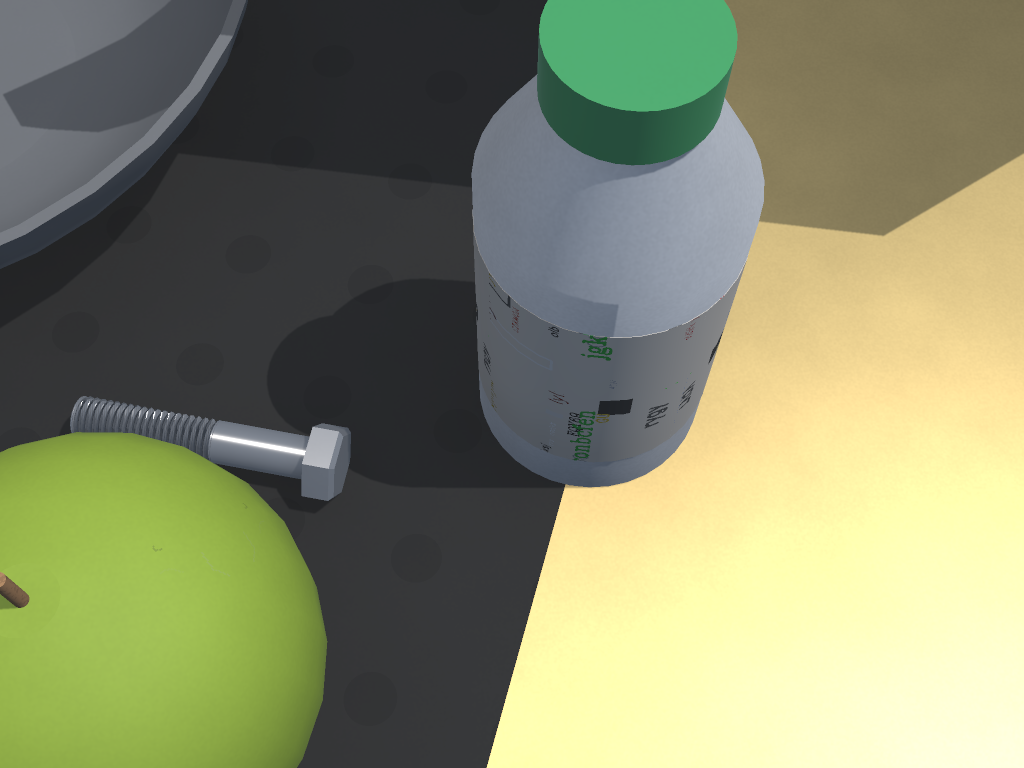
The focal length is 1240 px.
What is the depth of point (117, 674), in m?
0.190
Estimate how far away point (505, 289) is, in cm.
22.3
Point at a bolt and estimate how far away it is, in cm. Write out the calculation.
Location: (231, 442)
Edges: (71, 415), (348, 466)
Apparent span = sqrt((348 - 71)^2 + (466 - 415)^2) = 282 px
True span ≈ 6.3 cm
Distance = focal length * true span / apparent span = 1240 * 6.3 / 282 = 27.7 cm
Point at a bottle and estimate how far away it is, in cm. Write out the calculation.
Location: (611, 236)
Edges: (474, 243), (751, 243)
Apparent span = 751 - 474 = 277 px
True span ≈ 4.9 cm
Distance = focal length * true span / apparent span = 1240 * 4.9 / 277 = 21.9 cm
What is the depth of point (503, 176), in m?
0.210
